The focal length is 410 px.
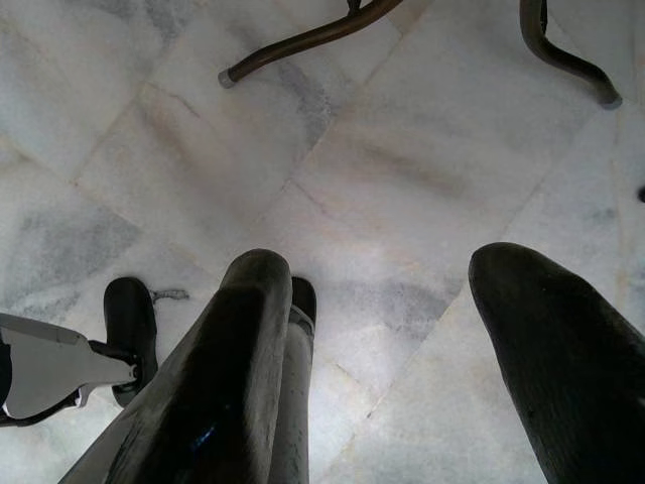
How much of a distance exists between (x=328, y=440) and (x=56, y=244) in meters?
0.52

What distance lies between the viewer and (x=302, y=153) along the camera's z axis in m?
0.65

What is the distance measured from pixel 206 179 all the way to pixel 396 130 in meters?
0.32

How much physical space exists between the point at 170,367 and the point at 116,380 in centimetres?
50.4

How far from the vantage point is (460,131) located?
659mm

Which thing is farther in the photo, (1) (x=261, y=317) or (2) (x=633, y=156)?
(2) (x=633, y=156)

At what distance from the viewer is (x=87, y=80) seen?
65.1 centimetres

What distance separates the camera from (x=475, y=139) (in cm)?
66.0

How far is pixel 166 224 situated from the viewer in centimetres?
64.1

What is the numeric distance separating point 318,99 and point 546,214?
1.361 ft

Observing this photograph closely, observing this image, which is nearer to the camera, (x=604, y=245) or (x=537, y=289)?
(x=537, y=289)

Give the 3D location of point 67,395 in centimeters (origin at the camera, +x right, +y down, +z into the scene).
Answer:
(-24.5, 15.4, 39.0)

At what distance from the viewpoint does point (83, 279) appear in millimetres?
633

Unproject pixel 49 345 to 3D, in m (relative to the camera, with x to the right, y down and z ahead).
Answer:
(-0.246, 0.099, 0.366)

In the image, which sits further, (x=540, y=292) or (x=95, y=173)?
(x=95, y=173)

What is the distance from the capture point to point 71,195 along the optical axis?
640mm

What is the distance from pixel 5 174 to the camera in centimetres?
63.9

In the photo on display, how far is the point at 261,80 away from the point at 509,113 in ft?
1.34

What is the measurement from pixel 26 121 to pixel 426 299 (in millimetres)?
695

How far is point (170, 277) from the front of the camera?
636 mm

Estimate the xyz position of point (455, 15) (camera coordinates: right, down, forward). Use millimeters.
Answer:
(221, -364, 669)
